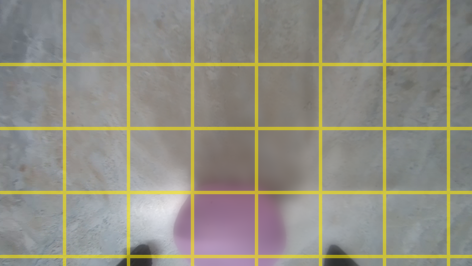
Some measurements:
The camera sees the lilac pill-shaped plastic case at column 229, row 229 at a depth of 10.3 centimeters.
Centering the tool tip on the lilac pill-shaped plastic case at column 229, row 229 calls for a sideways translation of 0.3 centimeters left.
